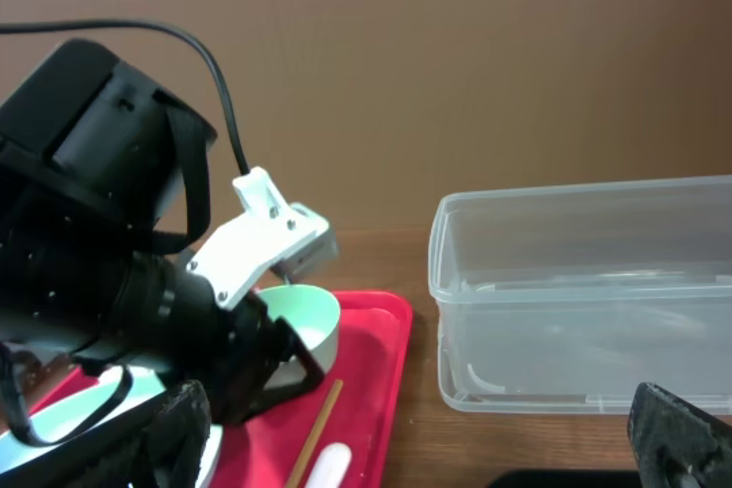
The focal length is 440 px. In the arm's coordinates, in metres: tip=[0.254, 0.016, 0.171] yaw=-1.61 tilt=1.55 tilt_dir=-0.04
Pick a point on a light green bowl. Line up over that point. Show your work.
Light green bowl: pixel (304, 304)
Spot straight below the gripper: below the picture
Offset right in the picture ≈ -0.119 m
Offset up in the picture ≈ 0.259 m
Picture right, in the arm's axes = (cos(yaw), sin(yaw)) = (cos(-1.61), sin(-1.61)) = (-0.039, -0.999)
Picture up, in the arm's axes = (-sin(yaw), cos(yaw)) = (0.999, -0.039)
Move = offset right · picture right + offset up · picture up = -0.119 · (-0.039, -0.999) + 0.259 · (0.999, -0.039) = (0.263, 0.109) m
Target = tip + move = (0.254, 0.016) + (0.263, 0.109) = (0.517, 0.125) m
Distance to move = √(0.263² + 0.109²) = 0.285 m
Lined up before the move (within 0.02 m)? 0.285 ≥ 0.02, so no
